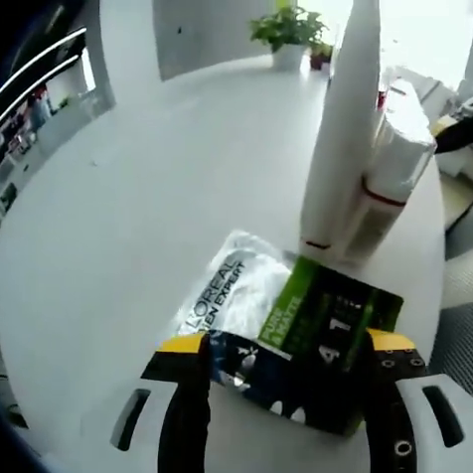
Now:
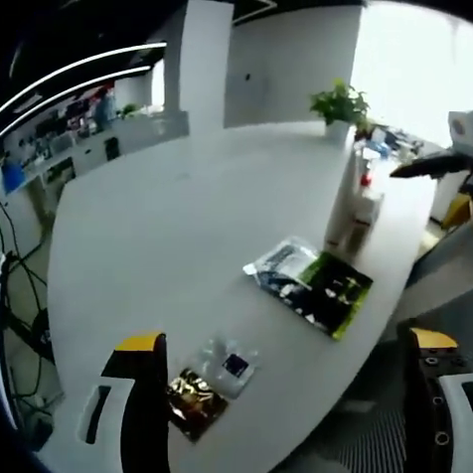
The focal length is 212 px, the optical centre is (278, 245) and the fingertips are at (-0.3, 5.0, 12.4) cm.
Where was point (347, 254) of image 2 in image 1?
[348, 259]
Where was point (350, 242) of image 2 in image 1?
[356, 238]
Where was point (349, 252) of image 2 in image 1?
[352, 255]
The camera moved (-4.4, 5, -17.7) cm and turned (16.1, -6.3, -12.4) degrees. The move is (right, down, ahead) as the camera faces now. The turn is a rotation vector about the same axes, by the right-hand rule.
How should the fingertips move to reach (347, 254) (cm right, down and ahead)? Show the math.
Same point in image 1: (348, 259)
Lens distortion: small
Without the rotation = (348, 259) rotated by (-16.1, 6.3, 12.4) degrees = (369, 343)
Shift in y = 343 − 254 = 89 px
Pixels from centre = 343 − 245 = 98 px
Depth = (focal length × move down − pixels from centre × move ahead) ÷ shift = (212 × 5 − 98 × (-17.7)) ÷ 89 = (1060 − (-1734.6)) ÷ 89 = 2794.6 ÷ 89 = 31.4 cm
Right of the camera ≈ 10.6 cm
Down from the camera ≈ 1.5 cm
From the fingertips = (right, down, depth) − fingertips = (10.6, 1.5, 31.4) − (-0.3, 5.0, 12.4) = (10.9, -3.5, 19.0) cm
Is that point where the fingertips would close? no
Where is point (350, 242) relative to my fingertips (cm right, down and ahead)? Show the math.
Same point in image 1: (356, 238)
Lens distortion: small
Without the rotation = (356, 238) rotated by (-16.1, 6.3, 12.4) degrees = (381, 321)
Shift in y = 321 − 242 = 79 px
Pixels from centre = 321 − 245 = 76 px
Depth = (focal length × move down − pixels from centre × move ahead) ÷ shift = (212 × 5 − 76 × (-17.7)) ÷ 79 = (1060 − (-1345.2)) ÷ 79 = 2405.2 ÷ 79 = 30.4 cm
Right of the camera ≈ 10.8 cm
Down from the camera ≈ -0.3 cm
From the fingertips = (right, down, depth) − fingertips = (10.8, -0.3, 30.4) − (-0.3, 5.0, 12.4) = (11.1, -5.3, 18.0) cm
Is that point where the fingertips would close? no
